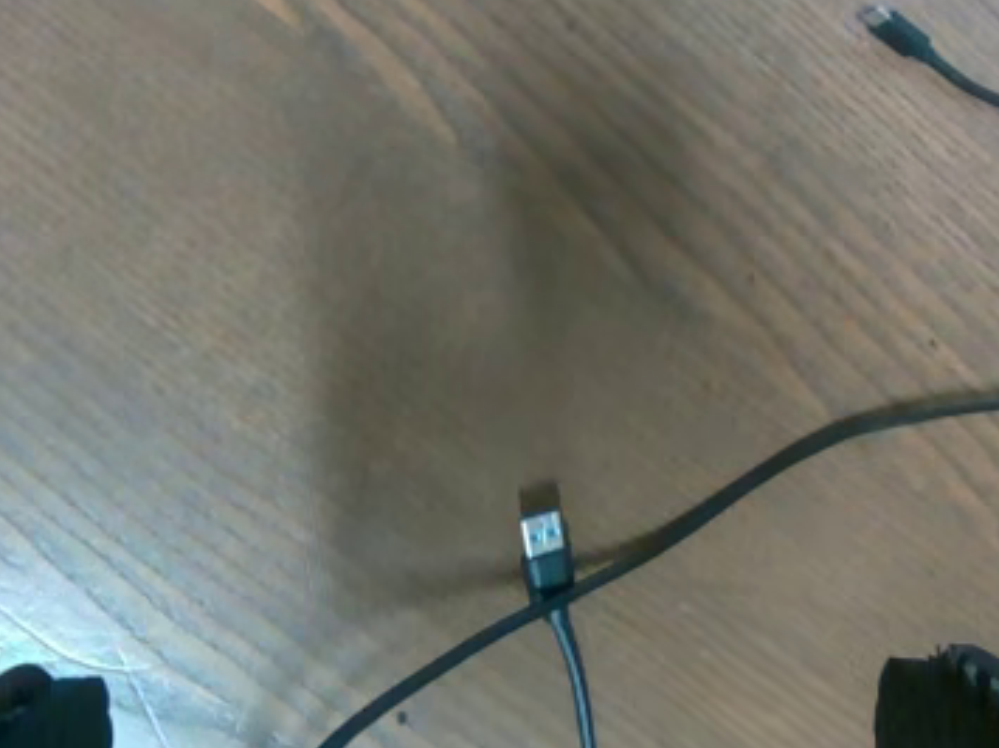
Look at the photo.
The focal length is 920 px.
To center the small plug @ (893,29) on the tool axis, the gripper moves 15.6 centimetres to the right and 4.0 centimetres up.
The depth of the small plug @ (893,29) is 35.2 centimetres.
